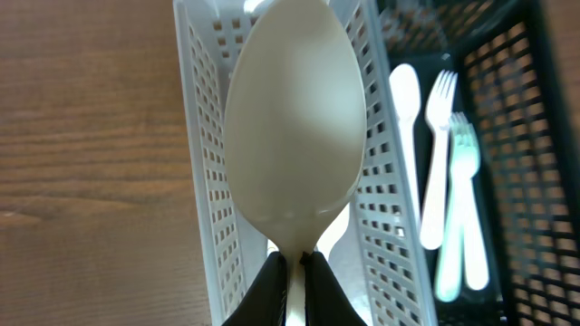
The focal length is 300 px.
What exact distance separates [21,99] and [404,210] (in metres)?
0.318

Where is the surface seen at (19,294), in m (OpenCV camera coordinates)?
(-0.217, 0.105, 0.233)

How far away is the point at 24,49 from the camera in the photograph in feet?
0.828

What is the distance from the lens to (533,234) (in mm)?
225

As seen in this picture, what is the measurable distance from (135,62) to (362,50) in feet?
0.645

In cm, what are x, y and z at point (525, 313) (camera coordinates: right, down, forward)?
(19.3, 12.4, 24.1)

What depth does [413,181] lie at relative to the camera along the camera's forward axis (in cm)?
26.6

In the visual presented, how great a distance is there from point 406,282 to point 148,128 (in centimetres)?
23.5

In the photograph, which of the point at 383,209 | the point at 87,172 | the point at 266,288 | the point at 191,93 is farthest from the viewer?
the point at 87,172

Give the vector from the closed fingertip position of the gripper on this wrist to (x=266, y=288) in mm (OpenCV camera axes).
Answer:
(-5, -5, -28)

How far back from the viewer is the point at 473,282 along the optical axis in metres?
0.256

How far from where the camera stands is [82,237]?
24.2 cm

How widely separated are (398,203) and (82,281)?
0.833 feet

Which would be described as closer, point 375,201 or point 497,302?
point 375,201

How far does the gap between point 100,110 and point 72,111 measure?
0.022 m

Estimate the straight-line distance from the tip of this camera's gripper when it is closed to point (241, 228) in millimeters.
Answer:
163

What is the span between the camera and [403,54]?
27.0 centimetres

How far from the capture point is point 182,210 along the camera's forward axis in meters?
0.251

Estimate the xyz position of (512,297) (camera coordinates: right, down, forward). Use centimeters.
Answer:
(18.9, 11.5, 25.0)

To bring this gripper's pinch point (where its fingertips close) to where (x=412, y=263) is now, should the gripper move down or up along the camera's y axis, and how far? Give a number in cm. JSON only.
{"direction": "down", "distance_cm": 2.7}

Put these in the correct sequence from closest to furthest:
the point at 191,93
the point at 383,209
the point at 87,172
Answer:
the point at 191,93 < the point at 383,209 < the point at 87,172

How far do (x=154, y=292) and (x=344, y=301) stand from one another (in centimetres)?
23.2

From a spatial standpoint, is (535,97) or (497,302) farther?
(497,302)

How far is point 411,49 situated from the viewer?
0.869ft

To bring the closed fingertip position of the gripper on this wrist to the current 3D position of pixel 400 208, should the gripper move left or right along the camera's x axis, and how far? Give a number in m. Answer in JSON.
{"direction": "right", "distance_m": 0.068}

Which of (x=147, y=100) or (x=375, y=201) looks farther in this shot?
(x=147, y=100)

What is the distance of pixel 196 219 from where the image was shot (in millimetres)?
251
